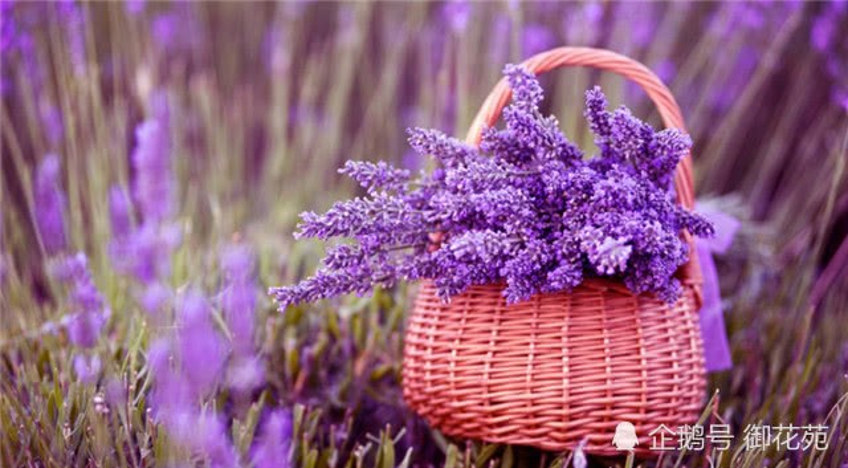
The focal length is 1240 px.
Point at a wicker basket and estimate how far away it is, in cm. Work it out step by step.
Location: (562, 338)
Endpoints: (510, 442), (669, 96)
Apparent size = sqrt((669 - 510)^2 + (442 - 96)^2) = 381 px
True size: about 25.2 cm
Depth = focal length * true size / apparent size = 1240 * 25.2 / 381 = 82.0 cm
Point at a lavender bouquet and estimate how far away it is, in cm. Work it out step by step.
Location: (513, 208)
Endpoints: (298, 236), (668, 188)
Apparent size = sqrt((668 - 298)^2 + (236 - 188)^2) = 373 px
True size: about 24.0 cm
Depth = focal length * true size / apparent size = 1240 * 24.0 / 373 = 79.8 cm
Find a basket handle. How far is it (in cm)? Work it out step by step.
Location: (630, 73)
Endpoints: (531, 57), (701, 277)
Apparent size = sqrt((701 - 531)^2 + (277 - 57)^2) = 278 px
True size: about 19.1 cm
Depth = focal length * true size / apparent size = 1240 * 19.1 / 278 = 85.2 cm
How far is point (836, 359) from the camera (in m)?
1.03
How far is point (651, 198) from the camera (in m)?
0.79
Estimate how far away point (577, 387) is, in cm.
80.3
